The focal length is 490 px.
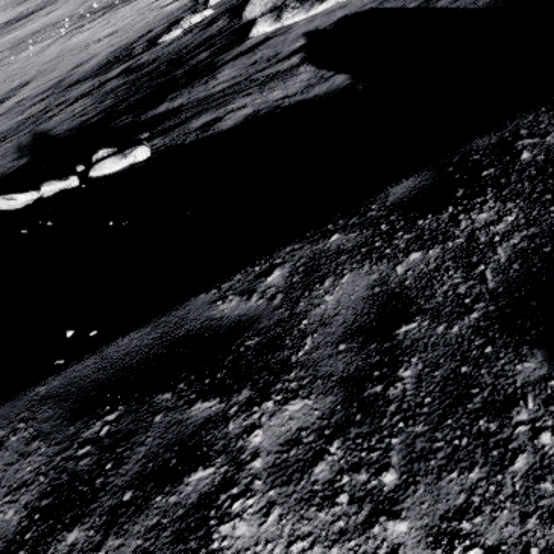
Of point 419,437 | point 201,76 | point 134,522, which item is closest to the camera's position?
point 419,437

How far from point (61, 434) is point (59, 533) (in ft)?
2.07

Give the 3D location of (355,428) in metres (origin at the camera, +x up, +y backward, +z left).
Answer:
(-0.71, -2.51, -0.39)

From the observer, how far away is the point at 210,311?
364cm

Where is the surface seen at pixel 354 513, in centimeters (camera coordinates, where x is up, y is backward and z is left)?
(-96, -222, -33)

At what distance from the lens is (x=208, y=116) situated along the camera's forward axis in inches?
398

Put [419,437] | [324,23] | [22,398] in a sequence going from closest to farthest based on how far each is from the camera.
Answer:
[419,437] → [22,398] → [324,23]

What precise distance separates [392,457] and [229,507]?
0.77 meters

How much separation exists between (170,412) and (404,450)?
1.36 m

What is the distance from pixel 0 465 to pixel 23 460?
0.49 ft

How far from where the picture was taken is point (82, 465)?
9.59 feet

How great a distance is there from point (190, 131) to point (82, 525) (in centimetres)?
833

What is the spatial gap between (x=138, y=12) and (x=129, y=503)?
1390 inches

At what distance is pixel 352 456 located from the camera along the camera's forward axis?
2.41 metres

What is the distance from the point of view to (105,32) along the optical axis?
30520mm

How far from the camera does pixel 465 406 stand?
2.41m

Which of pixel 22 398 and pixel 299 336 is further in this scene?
pixel 22 398

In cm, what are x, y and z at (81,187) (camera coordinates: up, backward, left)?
(173, -907, 364)

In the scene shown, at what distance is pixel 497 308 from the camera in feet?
9.13

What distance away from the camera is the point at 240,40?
15674 mm

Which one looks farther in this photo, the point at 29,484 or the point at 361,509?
the point at 29,484

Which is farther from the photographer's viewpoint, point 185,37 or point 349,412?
point 185,37

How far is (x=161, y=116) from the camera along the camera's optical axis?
1270 cm
